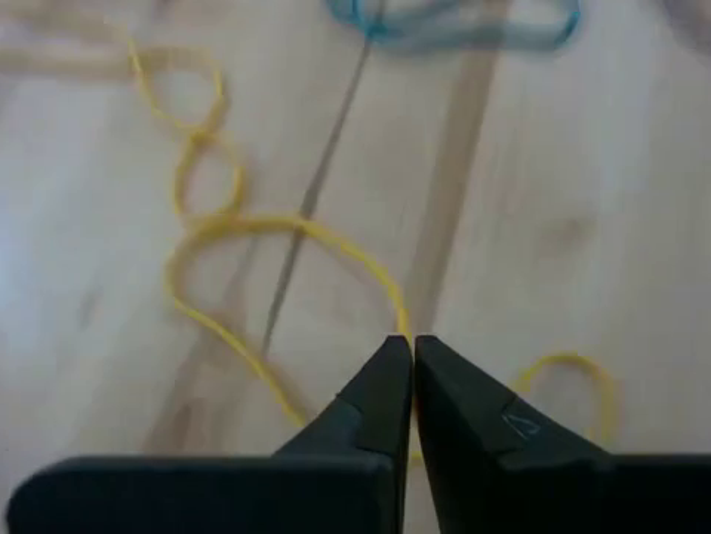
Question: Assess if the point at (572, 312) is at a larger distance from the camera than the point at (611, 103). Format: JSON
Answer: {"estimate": false}

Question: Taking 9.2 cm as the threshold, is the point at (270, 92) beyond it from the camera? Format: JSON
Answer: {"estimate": true}

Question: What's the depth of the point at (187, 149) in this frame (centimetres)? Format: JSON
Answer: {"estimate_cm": 15.9}

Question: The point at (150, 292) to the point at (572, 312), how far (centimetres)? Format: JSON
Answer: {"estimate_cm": 12.2}

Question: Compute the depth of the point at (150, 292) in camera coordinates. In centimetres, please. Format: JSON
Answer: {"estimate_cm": 14.3}

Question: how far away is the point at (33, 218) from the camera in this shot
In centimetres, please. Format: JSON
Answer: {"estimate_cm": 15.4}

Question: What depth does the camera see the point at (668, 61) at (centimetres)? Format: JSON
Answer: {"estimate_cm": 15.7}

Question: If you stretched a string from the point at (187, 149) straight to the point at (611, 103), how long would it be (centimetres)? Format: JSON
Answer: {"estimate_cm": 13.9}

